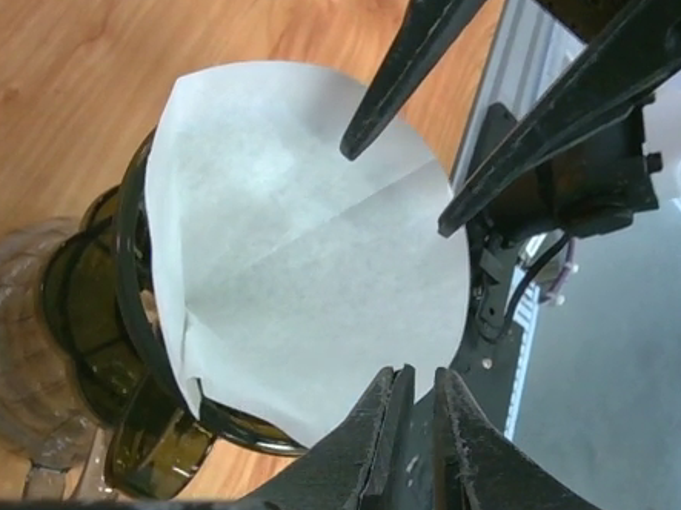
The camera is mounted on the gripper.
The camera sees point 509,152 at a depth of 0.17 m.
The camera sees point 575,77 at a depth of 0.16 m.
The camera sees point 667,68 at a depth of 0.15 m.
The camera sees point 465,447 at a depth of 0.09 m.
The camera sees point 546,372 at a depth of 0.55 m.
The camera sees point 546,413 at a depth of 0.53 m.
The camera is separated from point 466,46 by 0.58 m.
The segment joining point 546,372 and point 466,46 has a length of 0.29 m.
